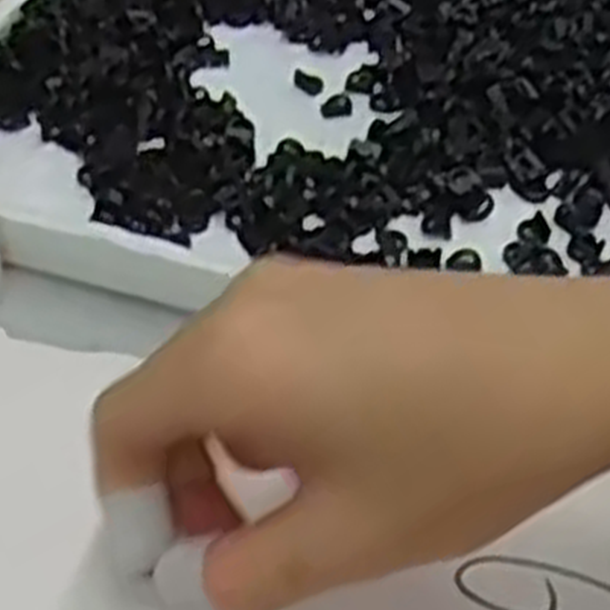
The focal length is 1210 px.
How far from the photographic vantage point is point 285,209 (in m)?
0.368

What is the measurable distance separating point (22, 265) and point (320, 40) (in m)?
0.148

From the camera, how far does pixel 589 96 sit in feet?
1.354

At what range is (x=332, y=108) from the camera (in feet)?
1.360

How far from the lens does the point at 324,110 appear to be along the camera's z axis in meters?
0.414

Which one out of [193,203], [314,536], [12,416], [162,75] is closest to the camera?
[314,536]

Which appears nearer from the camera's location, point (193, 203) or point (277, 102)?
point (193, 203)

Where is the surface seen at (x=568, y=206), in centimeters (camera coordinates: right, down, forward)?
(8.0, -3.0, 37.8)

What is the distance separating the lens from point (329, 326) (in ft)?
0.758

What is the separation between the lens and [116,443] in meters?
0.250

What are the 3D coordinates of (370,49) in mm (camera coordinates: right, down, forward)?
(23, -90, 441)

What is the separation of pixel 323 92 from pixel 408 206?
6.6cm

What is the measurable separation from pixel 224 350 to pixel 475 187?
0.547ft

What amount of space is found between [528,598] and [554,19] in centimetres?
24.3

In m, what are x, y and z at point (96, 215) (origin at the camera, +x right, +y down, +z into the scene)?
(-0.062, -0.026, 0.357)

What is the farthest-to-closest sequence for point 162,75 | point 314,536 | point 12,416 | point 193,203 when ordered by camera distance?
point 162,75
point 193,203
point 12,416
point 314,536

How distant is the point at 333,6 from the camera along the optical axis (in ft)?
1.500

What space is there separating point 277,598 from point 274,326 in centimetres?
5.5

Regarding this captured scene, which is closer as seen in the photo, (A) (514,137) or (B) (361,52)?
(A) (514,137)

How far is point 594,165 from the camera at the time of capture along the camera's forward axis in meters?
0.392

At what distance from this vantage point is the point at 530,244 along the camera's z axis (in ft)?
1.204

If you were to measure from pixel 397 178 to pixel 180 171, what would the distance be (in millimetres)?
67

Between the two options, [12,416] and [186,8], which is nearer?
[12,416]
